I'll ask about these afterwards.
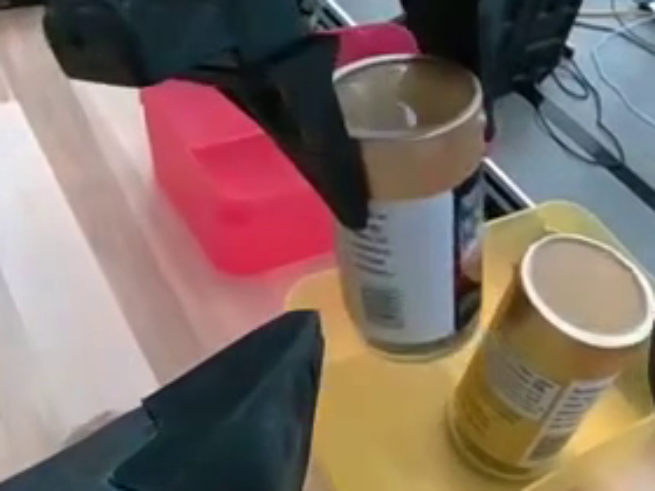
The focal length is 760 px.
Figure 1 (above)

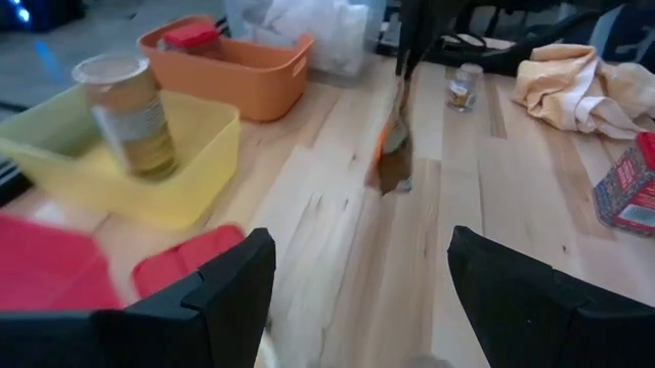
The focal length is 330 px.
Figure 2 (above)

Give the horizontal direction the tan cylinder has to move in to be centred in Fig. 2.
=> right
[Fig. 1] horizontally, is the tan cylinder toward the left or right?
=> right
